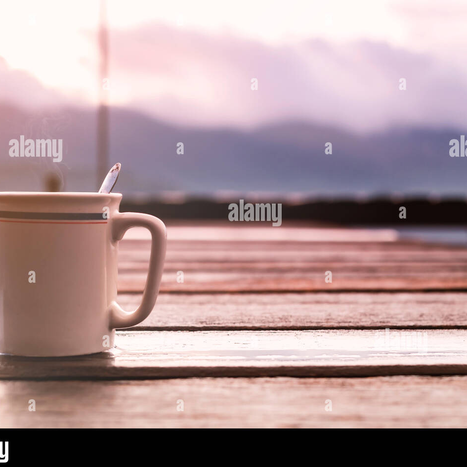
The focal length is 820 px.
1. What's the camera depth reading for the white ceramic mug?
A) 36 in
B) 19 in
C) 66 in
B
2. How far off is pixel <40, 259> from the mug handle near <152, 267>?
A) 3 in
B) 2 in
A
3. At what distance from the camera does the mug rim appear?
A) 19 in
B) 38 in
A
4. Need depth of the mug handle from the camera.
A) 32 in
B) 20 in
C) 53 in
D) 12 in
B
5. Say the depth of pixel <51, 136>.
A) 90 in
B) 12 in
C) 23 in
D) 46 in
C
6. Quick one: depth of pixel <101, 222>?
A) 20 in
B) 35 in
A
7. depth from camera for pixel <40, 259>
A) 32 in
B) 19 in
B
